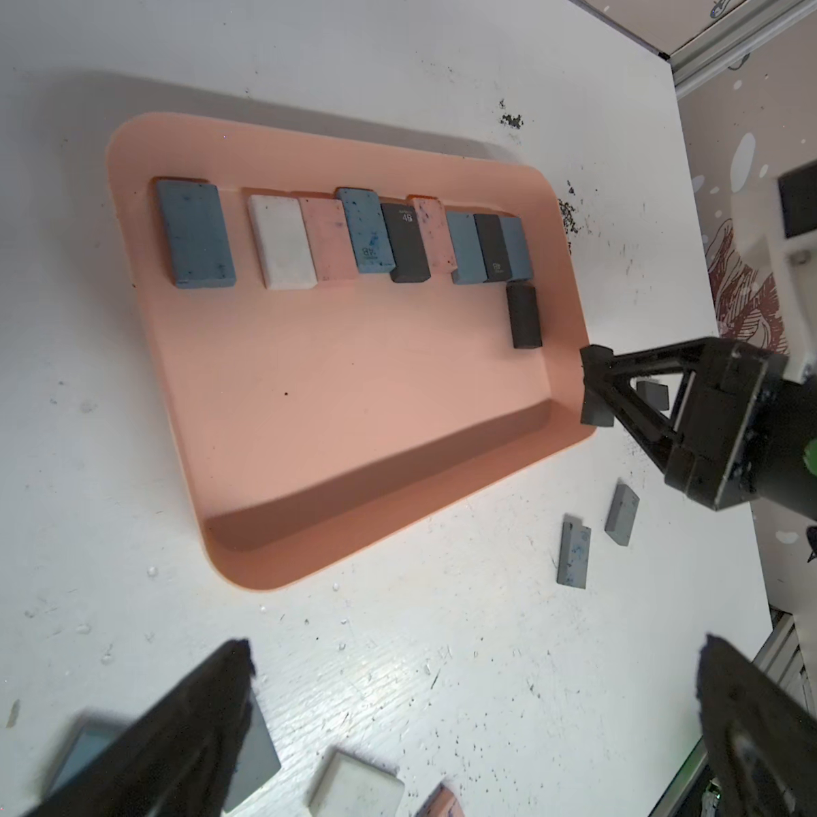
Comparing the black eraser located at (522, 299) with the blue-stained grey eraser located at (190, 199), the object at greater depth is the black eraser.
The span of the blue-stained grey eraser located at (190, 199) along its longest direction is 4.7 cm.
